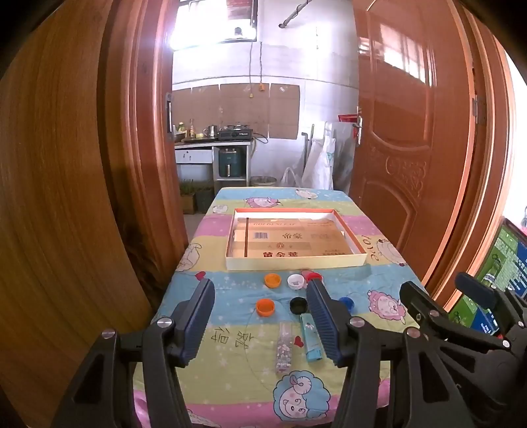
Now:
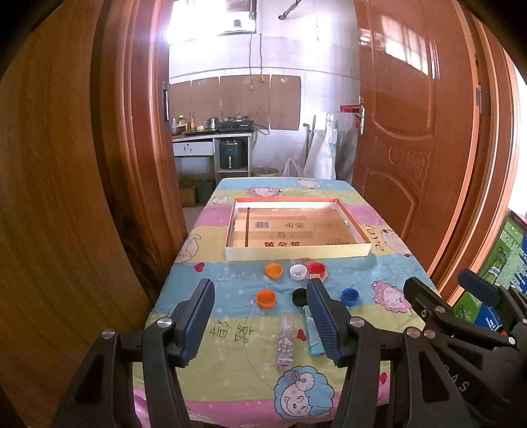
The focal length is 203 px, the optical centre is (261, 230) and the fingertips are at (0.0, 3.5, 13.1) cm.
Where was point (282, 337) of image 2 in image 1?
[280, 343]
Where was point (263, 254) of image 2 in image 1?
[262, 264]
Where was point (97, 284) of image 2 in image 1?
[102, 291]
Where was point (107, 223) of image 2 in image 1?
[112, 231]
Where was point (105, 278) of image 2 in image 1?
[110, 285]
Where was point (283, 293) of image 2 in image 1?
[282, 302]
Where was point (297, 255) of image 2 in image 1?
[295, 266]
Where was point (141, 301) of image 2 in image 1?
[144, 308]
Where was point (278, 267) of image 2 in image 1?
[277, 277]
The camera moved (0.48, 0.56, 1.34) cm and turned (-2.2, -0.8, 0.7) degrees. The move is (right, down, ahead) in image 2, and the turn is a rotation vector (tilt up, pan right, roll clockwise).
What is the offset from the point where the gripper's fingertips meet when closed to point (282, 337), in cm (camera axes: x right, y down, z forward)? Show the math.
Match in image 1: (280, 343)
Lens distortion: too large to triangulate
Depth: about 23.8 cm
Right of the camera: about 2.7 cm
Down from the camera: about 14.1 cm
From the fingertips = (right, down, depth) - fingertips = (2.7, 14.1, 23.8) - (0.0, 3.5, 13.1) = (2.7, 10.6, 10.7) cm
If I closed now, would that point be between the fingertips? no
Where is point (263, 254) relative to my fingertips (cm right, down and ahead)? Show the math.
Match in image 1: (262, 264)
Lens distortion: small
Without the rotation = (262, 264) rotated by (2.2, 0.8, -0.7) degrees = (265, 256)
Parallax in x = 265 - 263 = 2 px, too small to triangulate
Depth: about 37.8 cm
Right of the camera = (x - centre x) * depth / focal length = (263 - 261) * 37.8 / 203 = 0.4 cm
Down from the camera = (y - centre y) * depth / focal length = (254 - 230) * 37.8 / 203 = 4.5 cm
From the fingertips = (right, down, depth) - fingertips = (0.4, 4.5, 37.8) - (0.0, 3.5, 13.1) = (0.4, 1.0, 24.7) cm
If I closed now, would that point be between the fingertips? no
